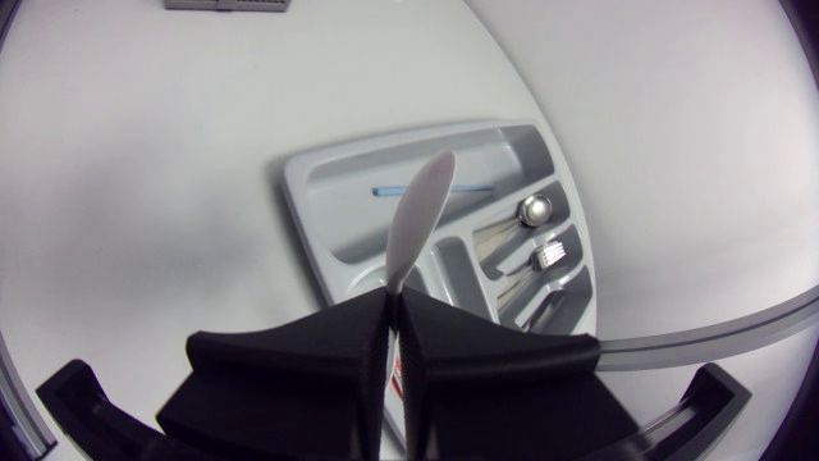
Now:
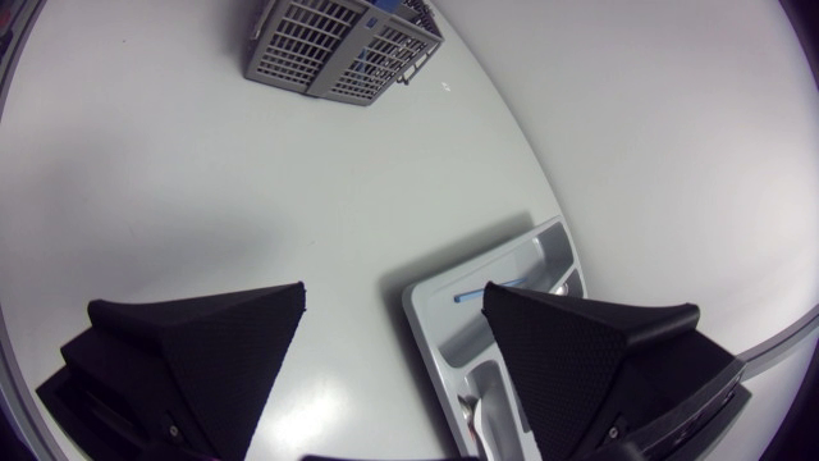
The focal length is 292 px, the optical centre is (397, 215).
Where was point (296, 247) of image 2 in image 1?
[182, 133]
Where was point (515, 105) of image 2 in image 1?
[490, 20]
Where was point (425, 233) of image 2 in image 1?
[337, 119]
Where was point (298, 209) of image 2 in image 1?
[191, 100]
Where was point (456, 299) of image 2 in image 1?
[375, 191]
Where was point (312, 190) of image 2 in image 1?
[208, 83]
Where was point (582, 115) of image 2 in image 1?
[564, 25]
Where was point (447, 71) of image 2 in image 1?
out of view
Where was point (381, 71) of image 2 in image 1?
out of view
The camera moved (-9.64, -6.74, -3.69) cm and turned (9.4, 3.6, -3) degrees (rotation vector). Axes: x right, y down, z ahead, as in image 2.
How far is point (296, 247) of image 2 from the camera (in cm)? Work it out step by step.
In image 1: (182, 133)
Lens distortion: too large to triangulate
Estimated depth ≈ 20.5 cm
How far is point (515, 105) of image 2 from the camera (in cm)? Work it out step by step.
In image 1: (490, 20)
Lens distortion: too large to triangulate
Estimated depth ≈ 64.6 cm
